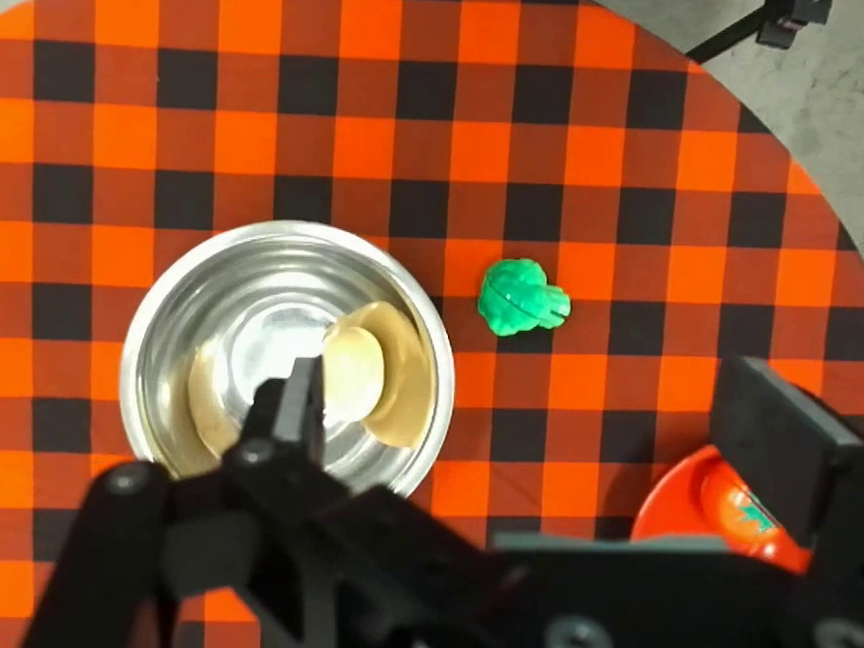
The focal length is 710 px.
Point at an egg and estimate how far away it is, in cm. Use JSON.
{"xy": [354, 375], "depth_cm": 46.8}
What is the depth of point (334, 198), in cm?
50.2
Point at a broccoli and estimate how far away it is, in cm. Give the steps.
Location: (521, 297)
Opposite edges: (477, 303), (560, 288)
Size in the image = √((560 − 477)² + (303 − 288)²) = 84 px
Physical size ≈ 6.0 cm
Distance = focal length × physical size / size in the image = 710 × 6.0 / 84 = 50.7 cm
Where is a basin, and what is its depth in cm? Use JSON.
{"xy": [284, 231], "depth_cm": 43.0}
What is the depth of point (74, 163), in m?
0.49
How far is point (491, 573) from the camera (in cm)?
8.4
